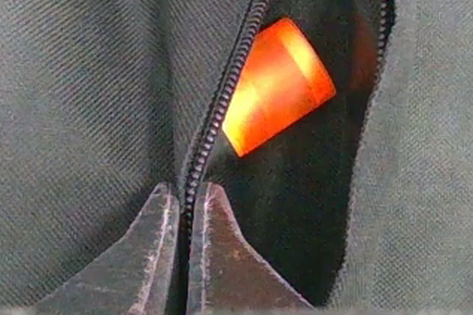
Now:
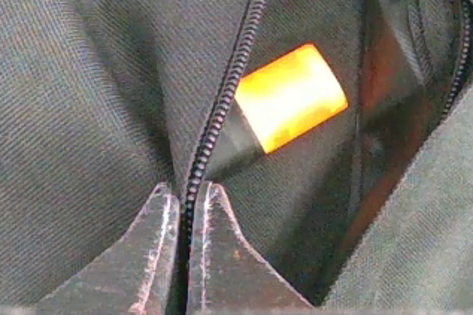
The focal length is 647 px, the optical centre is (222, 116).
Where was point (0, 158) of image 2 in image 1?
out of view
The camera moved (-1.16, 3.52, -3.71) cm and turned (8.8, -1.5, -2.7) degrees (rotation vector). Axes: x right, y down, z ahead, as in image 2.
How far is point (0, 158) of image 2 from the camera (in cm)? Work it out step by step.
Same point in image 1: out of view, so can't triangulate
Depth by eye ≈ 17.9 cm
